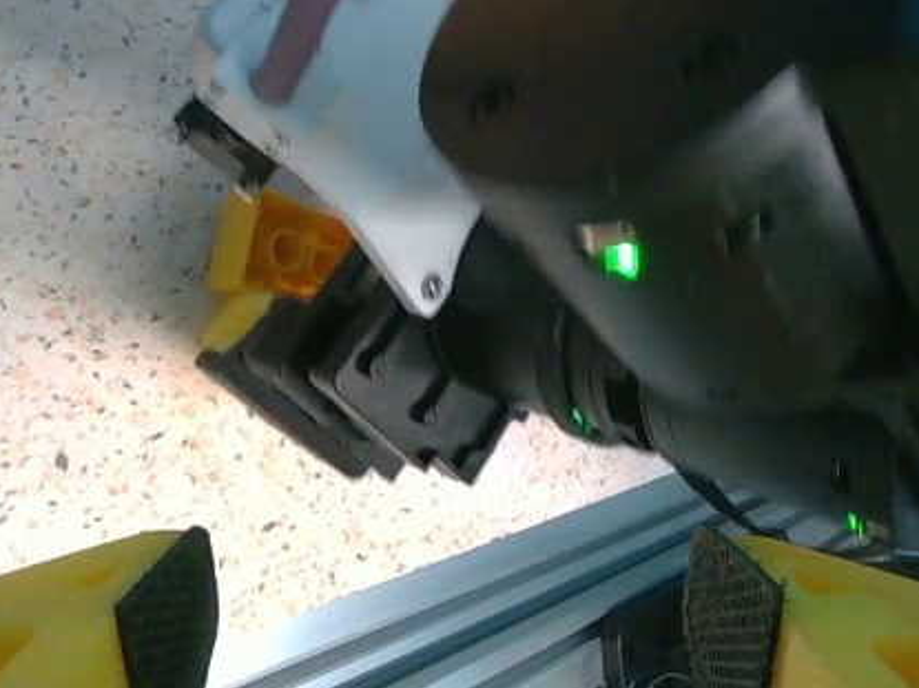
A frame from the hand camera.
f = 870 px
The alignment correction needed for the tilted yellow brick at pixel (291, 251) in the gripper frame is 50 millimeters to the left and 43 millimeters down.
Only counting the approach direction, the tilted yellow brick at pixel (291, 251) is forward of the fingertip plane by 166 millimeters.
